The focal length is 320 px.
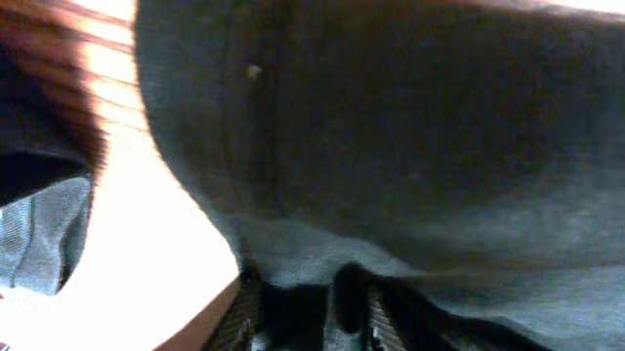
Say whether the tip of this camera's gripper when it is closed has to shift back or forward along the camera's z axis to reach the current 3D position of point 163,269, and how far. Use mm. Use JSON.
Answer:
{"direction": "forward", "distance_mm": 38}

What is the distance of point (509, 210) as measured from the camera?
7.0 centimetres

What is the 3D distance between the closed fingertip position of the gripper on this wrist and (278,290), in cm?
1.4

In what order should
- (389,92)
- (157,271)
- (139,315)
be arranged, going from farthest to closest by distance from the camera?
(139,315) > (157,271) > (389,92)

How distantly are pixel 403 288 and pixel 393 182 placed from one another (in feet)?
0.096

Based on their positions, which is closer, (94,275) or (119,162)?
(119,162)

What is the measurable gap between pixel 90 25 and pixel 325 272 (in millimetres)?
87

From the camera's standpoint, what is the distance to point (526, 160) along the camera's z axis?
0.062 meters

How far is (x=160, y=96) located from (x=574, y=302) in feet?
0.397

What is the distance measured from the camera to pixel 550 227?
70 millimetres

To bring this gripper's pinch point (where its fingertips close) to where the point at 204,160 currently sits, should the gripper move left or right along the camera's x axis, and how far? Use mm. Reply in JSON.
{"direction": "left", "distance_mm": 28}

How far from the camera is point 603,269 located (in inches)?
2.98

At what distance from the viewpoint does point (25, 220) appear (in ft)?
0.360

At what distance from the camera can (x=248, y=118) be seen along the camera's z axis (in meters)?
0.072

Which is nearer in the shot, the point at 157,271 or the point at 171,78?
the point at 171,78

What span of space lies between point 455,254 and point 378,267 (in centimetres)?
2.2

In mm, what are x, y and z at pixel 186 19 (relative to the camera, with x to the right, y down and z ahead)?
(-25, -30, 61)

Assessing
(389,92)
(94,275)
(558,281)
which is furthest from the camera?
(94,275)

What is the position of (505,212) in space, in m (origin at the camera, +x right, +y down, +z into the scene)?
(0.043, 0.008, 0.071)

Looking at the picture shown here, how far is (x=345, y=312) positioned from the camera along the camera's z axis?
99 millimetres

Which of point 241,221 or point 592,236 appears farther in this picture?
point 241,221

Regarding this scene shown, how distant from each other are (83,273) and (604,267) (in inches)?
8.14

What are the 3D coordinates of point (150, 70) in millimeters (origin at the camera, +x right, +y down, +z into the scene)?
(-36, -24, 70)

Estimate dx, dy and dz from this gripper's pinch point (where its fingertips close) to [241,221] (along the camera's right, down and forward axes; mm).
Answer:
(-21, -20, 0)

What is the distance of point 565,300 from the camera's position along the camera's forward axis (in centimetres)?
8.6

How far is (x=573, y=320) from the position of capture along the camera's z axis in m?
0.091

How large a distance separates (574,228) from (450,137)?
0.036m
